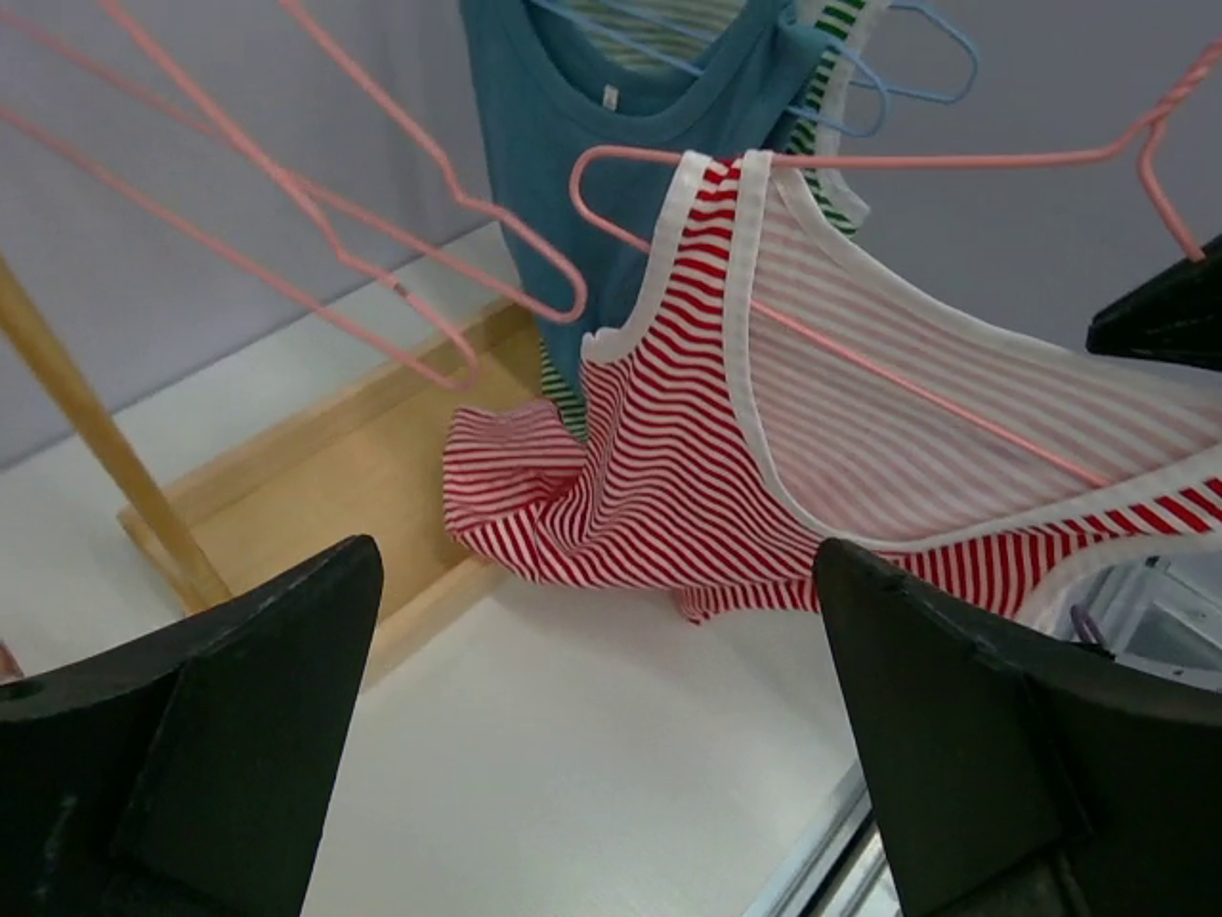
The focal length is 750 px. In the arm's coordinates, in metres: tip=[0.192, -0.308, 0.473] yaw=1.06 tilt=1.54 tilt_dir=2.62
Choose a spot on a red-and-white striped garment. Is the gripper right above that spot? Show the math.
Red-and-white striped garment: at (749, 444)
Going straight down, the gripper lands at: (545, 912)
Error right in the image ≈ 0.087 m
Error up in the image ≈ 0.170 m
Image right, in the arm's axes = (cos(yaw), sin(yaw)) = (cos(1.06), sin(1.06)) = (0.489, 0.872)
Image up, in the arm's axes = (-sin(yaw), cos(yaw)) = (-0.872, 0.489)
Move = error right * image right + error up * image up = 0.087 * (0.489, 0.872) + 0.170 * (-0.872, 0.489) = (-0.106, 0.159) m
New position = tip + move = (0.192, -0.308) + (-0.106, 0.159) = (0.086, -0.149) m
Distance to move = sqrt((-0.106)^2 + 0.159^2) = 0.191 m
Lined up (within 0.02 m)? 0.191 >= 0.02, so no
